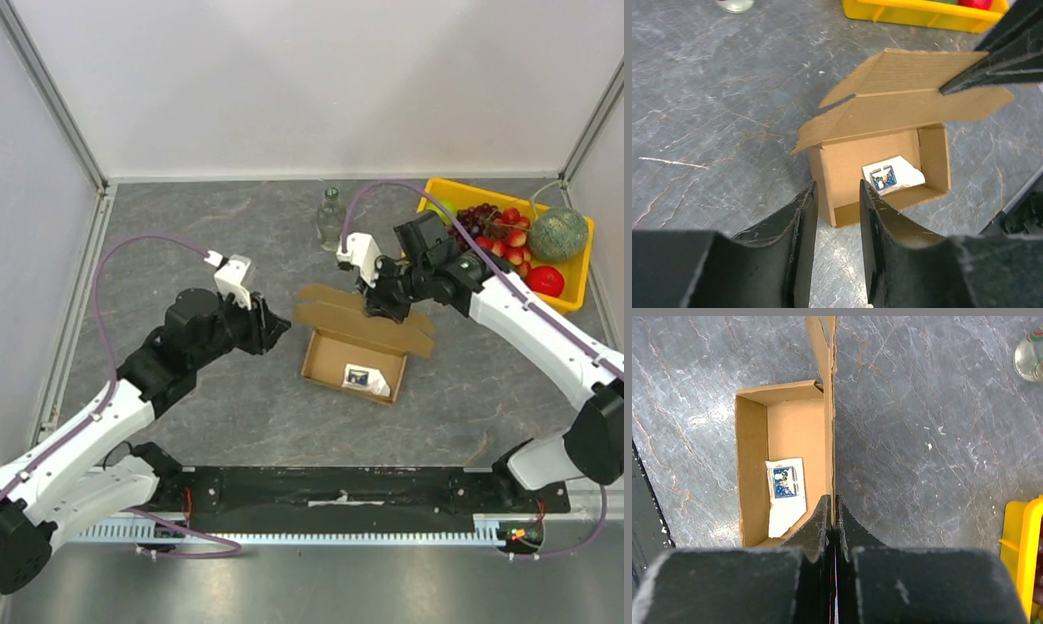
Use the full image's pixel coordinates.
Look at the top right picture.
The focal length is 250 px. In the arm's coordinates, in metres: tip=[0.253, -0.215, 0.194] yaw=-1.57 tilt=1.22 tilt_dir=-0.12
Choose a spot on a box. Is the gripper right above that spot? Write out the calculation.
Box: pixel (888, 154)
Spot straight below the gripper: (790, 216)
Gap right in the image ≈ 0.135 m
Gap up in the image ≈ 0.089 m
Image right, in the arm's axes = (cos(yaw), sin(yaw)) = (cos(-1.57), sin(-1.57)) = (0.001, -1.000)
Image up, in the arm's axes = (-sin(yaw), cos(yaw)) = (1.000, 0.001)
Move = gap right × image right + gap up × image up = 0.135 × (0.001, -1.000) + 0.089 × (1.000, 0.001) = (0.089, -0.135) m
Target = tip + move = (0.253, -0.215) + (0.089, -0.135) = (0.342, -0.350) m
Length of the move = √(0.089² + (-0.135)²) = 0.162 m
Lined up (within 0.02 m)? 0.162 ≥ 0.02, so no
